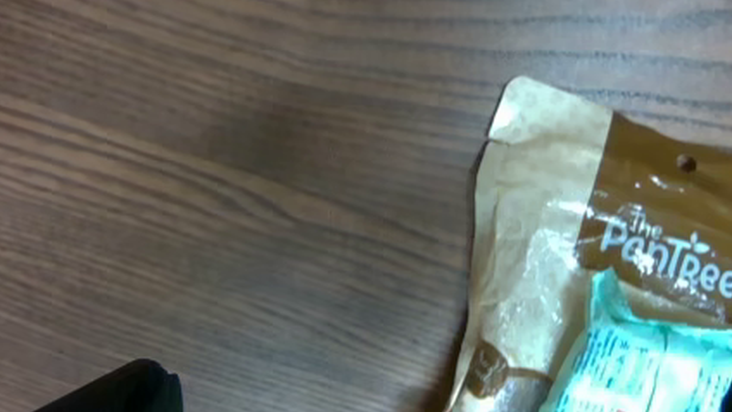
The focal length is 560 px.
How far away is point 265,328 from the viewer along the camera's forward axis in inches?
10.07

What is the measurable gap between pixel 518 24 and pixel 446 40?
29 mm

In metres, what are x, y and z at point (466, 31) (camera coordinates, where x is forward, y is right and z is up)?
(0.215, 0.040, 0.068)

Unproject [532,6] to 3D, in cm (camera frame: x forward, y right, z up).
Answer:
(20.9, 6.4, 7.8)

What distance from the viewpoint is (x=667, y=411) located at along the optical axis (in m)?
0.178

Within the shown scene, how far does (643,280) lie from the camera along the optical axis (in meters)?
0.195

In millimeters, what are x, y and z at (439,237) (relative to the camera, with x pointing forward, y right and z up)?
(235, 31, -13)

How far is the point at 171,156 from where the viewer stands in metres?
0.244

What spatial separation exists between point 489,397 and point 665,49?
153 mm

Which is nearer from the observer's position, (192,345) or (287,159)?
(287,159)

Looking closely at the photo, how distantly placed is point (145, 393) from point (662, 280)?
174 millimetres

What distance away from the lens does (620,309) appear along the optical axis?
0.606 feet

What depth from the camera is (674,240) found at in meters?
0.194

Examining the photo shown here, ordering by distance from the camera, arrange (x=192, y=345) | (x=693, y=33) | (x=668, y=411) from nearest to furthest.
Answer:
1. (x=668, y=411)
2. (x=693, y=33)
3. (x=192, y=345)

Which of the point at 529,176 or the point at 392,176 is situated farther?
the point at 392,176

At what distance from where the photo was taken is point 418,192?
23.2 cm

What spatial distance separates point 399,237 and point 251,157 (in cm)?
7.0

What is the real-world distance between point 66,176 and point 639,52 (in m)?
0.241

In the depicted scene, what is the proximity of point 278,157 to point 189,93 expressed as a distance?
0.144 ft

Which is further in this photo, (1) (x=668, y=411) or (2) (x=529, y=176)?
(2) (x=529, y=176)

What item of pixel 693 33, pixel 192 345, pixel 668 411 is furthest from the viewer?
pixel 192 345

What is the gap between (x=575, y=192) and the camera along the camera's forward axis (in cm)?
20.2

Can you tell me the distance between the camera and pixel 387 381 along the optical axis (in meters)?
0.253
